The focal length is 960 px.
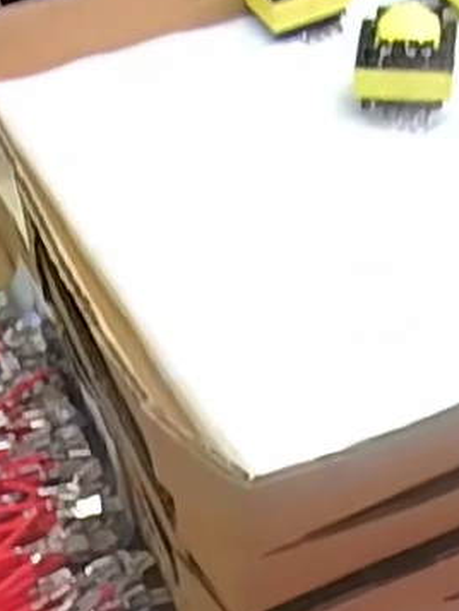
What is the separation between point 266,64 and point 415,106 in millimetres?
65

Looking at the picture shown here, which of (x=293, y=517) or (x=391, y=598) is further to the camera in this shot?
(x=391, y=598)

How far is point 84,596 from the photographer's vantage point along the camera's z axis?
1.034 feet

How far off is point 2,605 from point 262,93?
209 millimetres

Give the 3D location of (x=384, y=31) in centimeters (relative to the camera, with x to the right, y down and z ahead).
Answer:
(5.3, -9.4, 33.9)

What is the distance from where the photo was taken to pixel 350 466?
21.7 cm

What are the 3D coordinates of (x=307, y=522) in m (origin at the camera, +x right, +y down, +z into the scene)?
(0.019, 0.053, 0.231)

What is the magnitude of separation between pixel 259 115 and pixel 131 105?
49 millimetres

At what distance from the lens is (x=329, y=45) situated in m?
0.382

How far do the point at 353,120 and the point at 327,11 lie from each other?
58 mm

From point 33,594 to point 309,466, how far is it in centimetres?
14.9

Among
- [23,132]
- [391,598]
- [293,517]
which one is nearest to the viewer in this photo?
[293,517]

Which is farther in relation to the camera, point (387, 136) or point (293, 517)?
point (387, 136)

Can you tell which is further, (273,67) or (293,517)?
(273,67)

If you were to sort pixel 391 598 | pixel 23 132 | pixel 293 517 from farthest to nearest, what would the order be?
pixel 23 132 → pixel 391 598 → pixel 293 517

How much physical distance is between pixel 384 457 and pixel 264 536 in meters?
0.037

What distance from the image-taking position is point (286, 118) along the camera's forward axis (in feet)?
1.182

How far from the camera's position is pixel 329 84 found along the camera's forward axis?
0.365 metres

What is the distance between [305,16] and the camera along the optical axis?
382mm

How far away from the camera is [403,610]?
0.321 meters

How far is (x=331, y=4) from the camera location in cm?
38.2

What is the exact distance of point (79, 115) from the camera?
0.362m

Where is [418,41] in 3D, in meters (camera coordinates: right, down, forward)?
(0.063, -0.087, 0.329)
